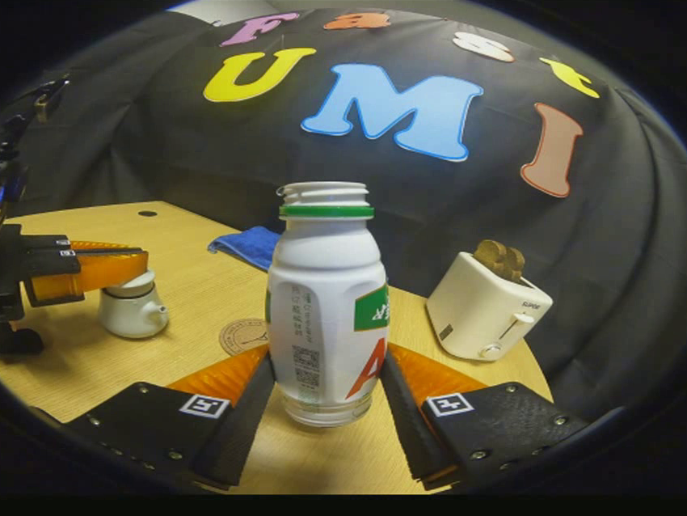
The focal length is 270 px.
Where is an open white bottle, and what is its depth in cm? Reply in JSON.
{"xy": [326, 304], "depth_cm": 10.0}
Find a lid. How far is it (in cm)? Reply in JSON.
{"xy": [138, 280], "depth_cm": 19.1}
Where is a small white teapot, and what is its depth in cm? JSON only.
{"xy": [132, 312], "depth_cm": 19.1}
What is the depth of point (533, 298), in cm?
26.5
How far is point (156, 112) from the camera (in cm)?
61.8
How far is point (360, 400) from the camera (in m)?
0.12
